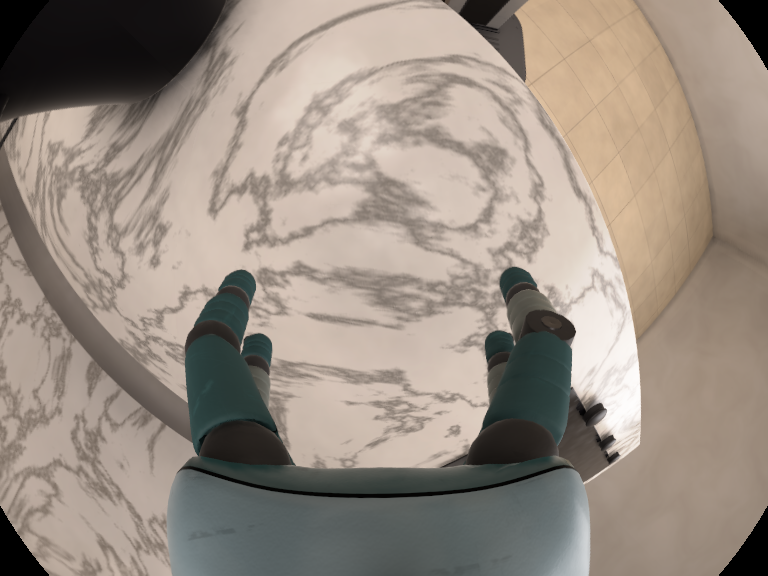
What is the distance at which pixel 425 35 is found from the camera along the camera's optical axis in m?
0.152

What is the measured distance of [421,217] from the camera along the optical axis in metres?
0.227

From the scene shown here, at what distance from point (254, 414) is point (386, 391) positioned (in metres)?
0.297

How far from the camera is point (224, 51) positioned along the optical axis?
0.475ft

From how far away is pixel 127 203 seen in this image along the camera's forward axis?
19.9cm

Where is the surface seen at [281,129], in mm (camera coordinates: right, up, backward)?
(-88, 135, -188)

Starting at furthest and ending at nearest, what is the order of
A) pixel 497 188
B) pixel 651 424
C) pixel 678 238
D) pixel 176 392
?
pixel 678 238 > pixel 651 424 > pixel 176 392 > pixel 497 188

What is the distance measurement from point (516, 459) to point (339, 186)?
8.70 inches

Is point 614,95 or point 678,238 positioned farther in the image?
point 678,238

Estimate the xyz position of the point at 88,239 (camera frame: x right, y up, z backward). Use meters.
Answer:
(-0.434, 0.071, -0.210)

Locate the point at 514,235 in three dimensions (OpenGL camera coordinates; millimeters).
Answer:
(127, 51, -235)

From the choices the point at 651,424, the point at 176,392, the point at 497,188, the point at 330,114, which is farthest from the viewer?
the point at 651,424

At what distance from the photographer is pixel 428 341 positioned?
0.287m

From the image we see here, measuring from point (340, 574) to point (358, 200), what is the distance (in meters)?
0.229

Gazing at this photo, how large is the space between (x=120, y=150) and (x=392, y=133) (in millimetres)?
318

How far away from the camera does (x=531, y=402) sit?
0.044 m

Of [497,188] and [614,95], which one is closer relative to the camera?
[497,188]

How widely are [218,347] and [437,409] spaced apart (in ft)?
1.125

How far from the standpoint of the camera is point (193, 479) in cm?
2.5

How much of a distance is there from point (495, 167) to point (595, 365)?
14.31 inches

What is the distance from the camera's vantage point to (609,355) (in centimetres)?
32.1

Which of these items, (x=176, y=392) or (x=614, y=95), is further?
(x=614, y=95)

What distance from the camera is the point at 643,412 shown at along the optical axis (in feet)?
3.809
